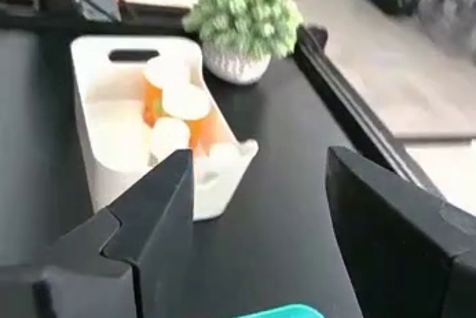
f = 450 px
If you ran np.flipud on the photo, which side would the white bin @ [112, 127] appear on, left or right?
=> Left.
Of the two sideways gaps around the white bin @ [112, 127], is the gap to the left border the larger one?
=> No.
